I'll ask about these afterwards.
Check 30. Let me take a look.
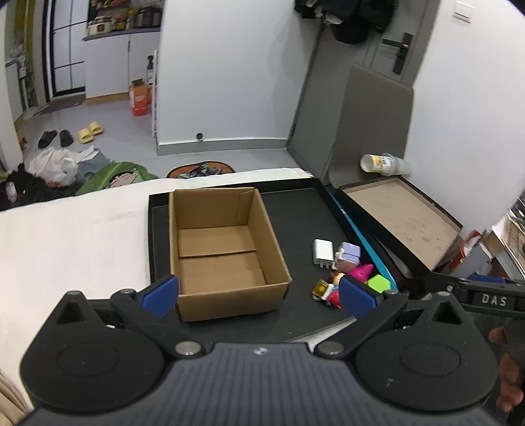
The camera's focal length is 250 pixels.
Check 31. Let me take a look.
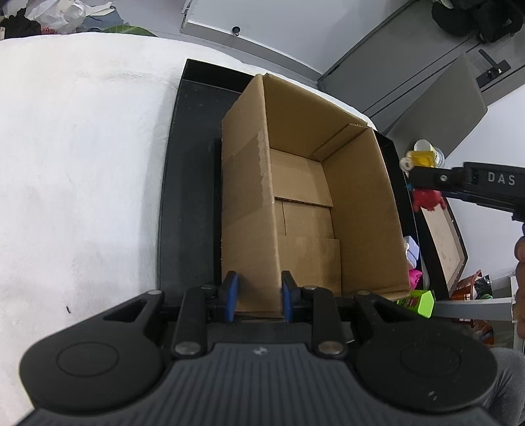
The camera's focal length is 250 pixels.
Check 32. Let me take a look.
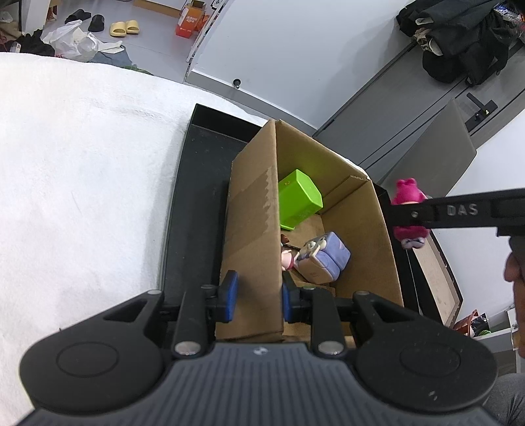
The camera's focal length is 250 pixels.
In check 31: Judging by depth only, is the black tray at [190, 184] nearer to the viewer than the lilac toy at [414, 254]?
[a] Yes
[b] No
[a]
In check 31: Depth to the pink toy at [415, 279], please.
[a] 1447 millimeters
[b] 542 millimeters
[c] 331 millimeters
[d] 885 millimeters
[c]
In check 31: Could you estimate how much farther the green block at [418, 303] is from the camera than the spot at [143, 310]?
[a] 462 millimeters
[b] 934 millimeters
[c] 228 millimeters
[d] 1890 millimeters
[c]
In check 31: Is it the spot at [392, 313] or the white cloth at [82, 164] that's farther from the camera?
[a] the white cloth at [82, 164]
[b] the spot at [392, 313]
[a]
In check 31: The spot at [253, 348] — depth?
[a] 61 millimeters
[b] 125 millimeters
[a]
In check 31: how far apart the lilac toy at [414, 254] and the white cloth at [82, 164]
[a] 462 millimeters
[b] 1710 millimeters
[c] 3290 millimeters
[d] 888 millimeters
[a]
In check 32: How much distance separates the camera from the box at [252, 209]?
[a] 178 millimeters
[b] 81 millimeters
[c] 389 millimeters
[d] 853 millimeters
[a]
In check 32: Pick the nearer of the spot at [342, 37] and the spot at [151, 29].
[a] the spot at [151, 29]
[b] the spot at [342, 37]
[b]
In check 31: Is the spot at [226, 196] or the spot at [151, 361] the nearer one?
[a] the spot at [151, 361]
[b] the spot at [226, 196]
[a]
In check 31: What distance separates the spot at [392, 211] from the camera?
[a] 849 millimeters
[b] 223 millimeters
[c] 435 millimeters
[b]
